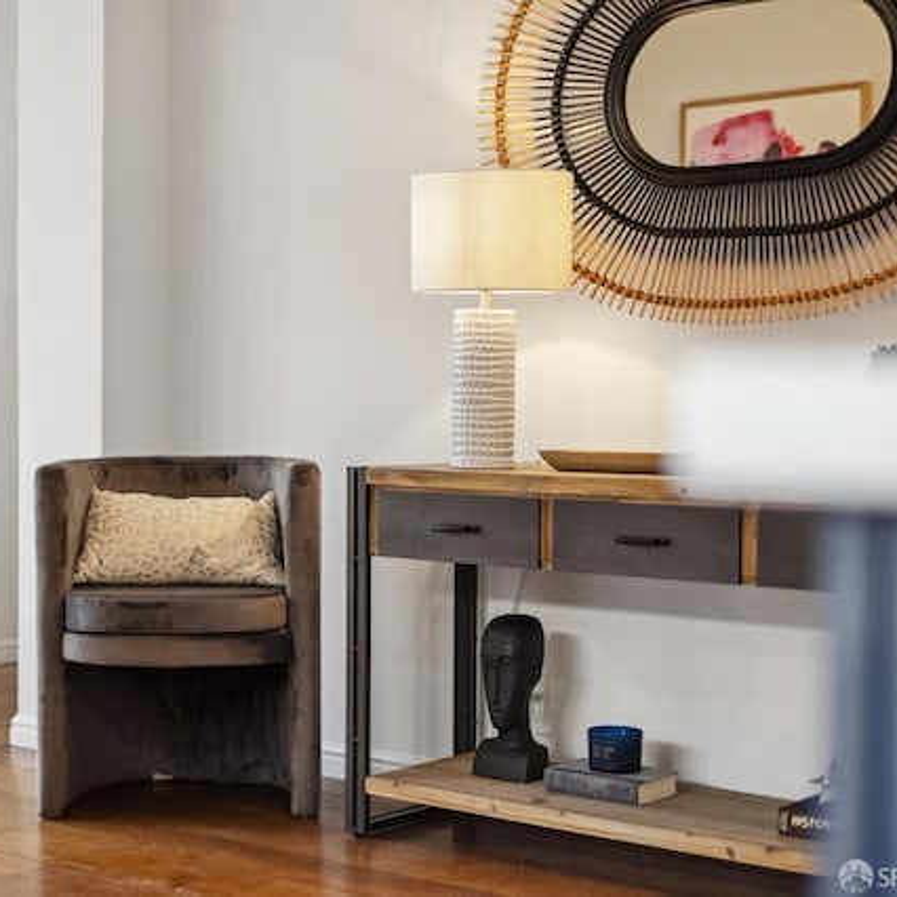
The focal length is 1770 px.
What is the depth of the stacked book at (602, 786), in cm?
342.0
